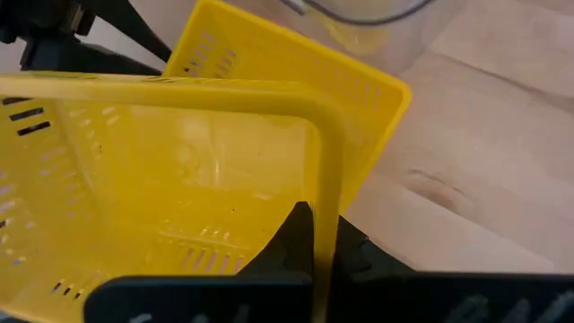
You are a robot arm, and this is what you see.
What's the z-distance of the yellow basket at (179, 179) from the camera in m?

0.151 metres

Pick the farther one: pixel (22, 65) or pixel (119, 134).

pixel (22, 65)

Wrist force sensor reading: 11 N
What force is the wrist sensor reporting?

The wrist sensor is reporting a force of 11 N.

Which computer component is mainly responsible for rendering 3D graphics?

The graphics processing unit (GPU)

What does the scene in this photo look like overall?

Yellow plastic baskets with slotted sides fill much of the left and centre of the view, above a pale wooden surface. Dark gripper parts show along the bottom edge, and another black object is at the upper left. Part of something clear and rounded can be seen at the top.

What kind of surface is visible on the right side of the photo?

It is a light-coloured surface with a wood-grain look.

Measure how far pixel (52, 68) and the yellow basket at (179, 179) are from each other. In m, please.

0.119 metres

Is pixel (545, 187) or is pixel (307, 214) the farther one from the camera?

pixel (545, 187)

